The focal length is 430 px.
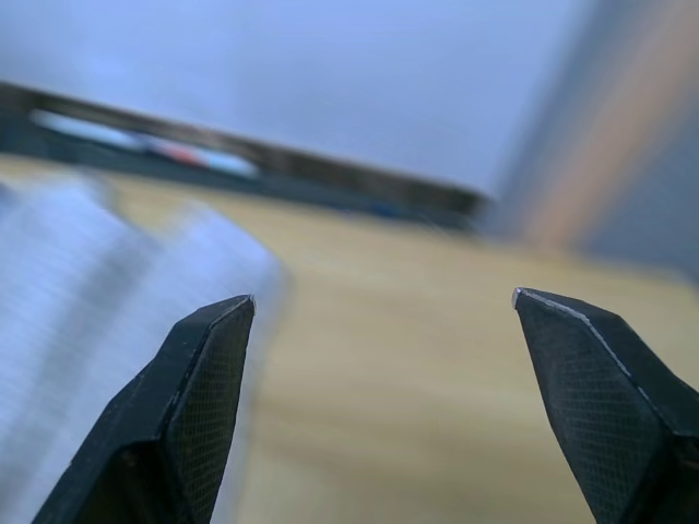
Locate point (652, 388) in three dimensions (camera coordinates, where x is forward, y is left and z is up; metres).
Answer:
(0.062, -0.044, -0.019)

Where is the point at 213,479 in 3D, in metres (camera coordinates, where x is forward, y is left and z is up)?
(0.074, 0.024, -0.038)

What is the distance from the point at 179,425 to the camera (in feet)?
0.203

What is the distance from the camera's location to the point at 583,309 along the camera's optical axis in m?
0.079

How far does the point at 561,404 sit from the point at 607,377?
0.015m

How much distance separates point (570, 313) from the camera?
79 millimetres

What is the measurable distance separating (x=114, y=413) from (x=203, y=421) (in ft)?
0.045

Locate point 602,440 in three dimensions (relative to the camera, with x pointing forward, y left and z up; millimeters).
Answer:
(69, -41, -29)

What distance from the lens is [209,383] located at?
2.86 inches

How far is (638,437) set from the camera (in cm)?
6.2

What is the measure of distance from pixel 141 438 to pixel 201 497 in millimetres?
19

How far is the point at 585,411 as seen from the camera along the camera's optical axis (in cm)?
7.4

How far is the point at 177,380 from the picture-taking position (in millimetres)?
65

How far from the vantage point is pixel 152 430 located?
58 millimetres

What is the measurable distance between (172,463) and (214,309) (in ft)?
0.114

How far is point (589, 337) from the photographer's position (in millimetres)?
74
